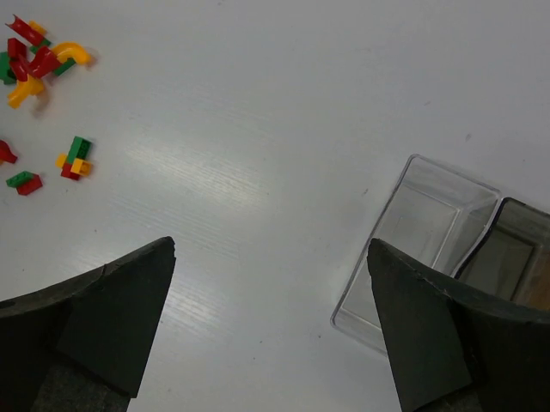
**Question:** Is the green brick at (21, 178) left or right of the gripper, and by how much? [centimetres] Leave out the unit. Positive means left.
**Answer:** 28.2

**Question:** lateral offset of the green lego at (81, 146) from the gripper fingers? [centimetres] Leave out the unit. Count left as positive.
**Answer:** 21.8

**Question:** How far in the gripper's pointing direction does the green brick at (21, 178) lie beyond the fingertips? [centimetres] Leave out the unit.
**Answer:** 17.4

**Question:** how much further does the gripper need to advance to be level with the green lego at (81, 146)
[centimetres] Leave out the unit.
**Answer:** 20.3

